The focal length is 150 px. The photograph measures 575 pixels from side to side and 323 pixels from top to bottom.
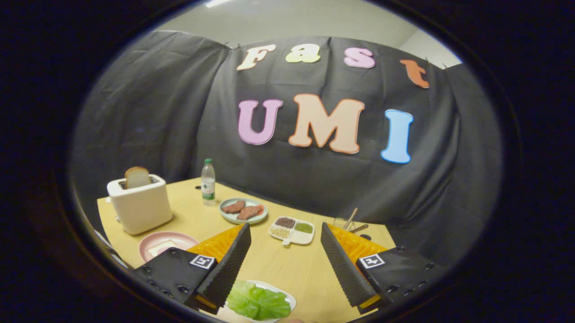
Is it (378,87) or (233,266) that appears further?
(378,87)

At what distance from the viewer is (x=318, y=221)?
62.6 cm

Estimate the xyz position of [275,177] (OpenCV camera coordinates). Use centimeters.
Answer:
(-8.9, 6.4, 80.1)

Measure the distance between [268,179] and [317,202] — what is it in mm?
308

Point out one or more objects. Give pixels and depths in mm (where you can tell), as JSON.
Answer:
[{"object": "pink plate", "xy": [152, 240]}, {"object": "white tray", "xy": [287, 297]}, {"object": "white toaster", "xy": [140, 204]}, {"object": "wooden table", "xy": [278, 264], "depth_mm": 334}, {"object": "pale green plate", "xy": [243, 211], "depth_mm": 575}, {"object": "water bottle", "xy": [208, 181]}]

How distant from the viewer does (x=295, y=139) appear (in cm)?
72.4

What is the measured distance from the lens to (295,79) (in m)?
0.667

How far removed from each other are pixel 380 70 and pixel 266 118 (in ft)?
2.426

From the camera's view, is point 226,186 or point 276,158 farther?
point 226,186

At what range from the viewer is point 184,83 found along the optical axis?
69.0 cm

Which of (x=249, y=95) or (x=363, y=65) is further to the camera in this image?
(x=249, y=95)

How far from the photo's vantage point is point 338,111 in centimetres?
62.9

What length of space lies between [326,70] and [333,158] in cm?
54.5

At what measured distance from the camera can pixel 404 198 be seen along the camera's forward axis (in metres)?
0.586

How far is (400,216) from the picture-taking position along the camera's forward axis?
1.977 ft

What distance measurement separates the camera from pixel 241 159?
2.831ft

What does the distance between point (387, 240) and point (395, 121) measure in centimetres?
63.3

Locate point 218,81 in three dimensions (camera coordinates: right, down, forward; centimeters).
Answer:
(-56.5, -76.1, 84.2)
